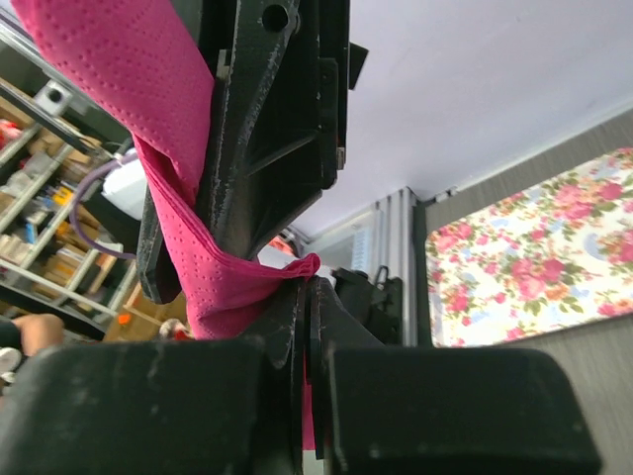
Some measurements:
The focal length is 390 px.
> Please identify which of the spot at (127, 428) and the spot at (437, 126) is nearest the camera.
the spot at (127, 428)
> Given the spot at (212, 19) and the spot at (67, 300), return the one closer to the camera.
the spot at (212, 19)
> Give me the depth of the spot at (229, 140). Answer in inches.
roughly 4 inches
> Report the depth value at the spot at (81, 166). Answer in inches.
roughly 138 inches
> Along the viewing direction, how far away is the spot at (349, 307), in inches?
roughly 20 inches
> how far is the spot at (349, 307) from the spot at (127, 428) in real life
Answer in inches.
roughly 19 inches
